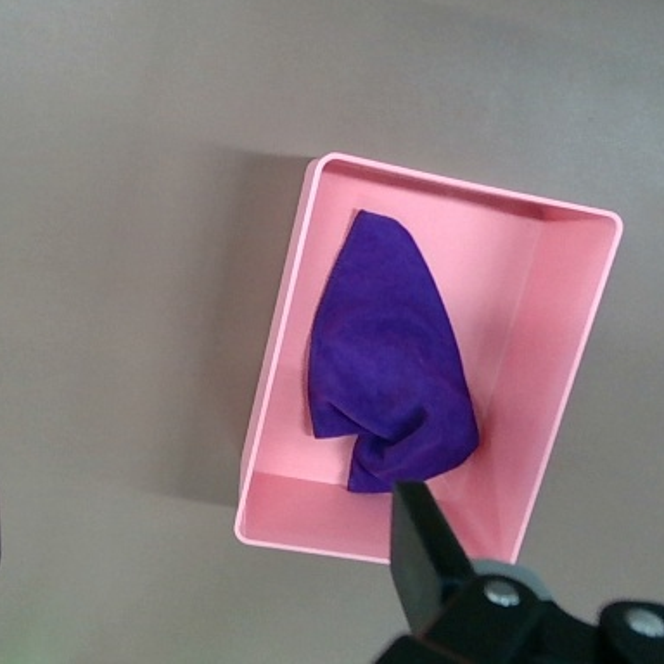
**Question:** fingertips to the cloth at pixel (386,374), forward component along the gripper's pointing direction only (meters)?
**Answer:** 0.414 m

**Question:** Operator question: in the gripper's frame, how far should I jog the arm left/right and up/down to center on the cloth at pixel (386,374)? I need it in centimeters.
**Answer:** 13.7 cm to the right and 9.6 cm down

